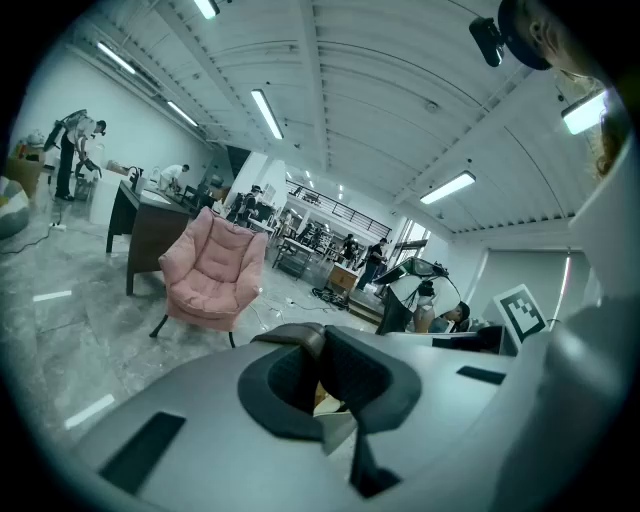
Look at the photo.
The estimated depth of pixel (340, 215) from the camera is 15.4 feet.
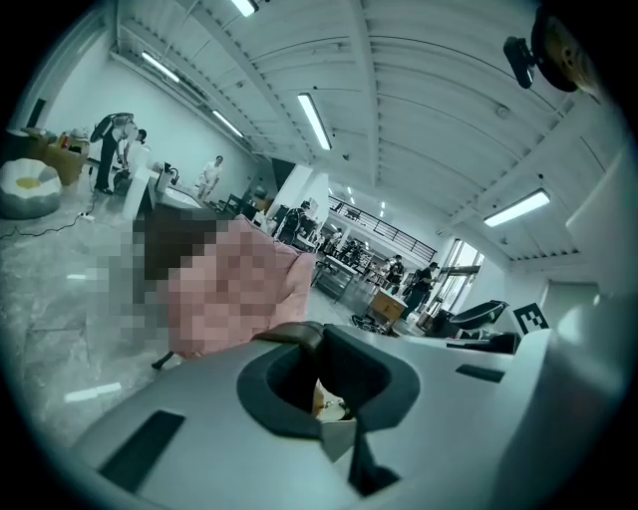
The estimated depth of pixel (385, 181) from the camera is 10.2 feet.
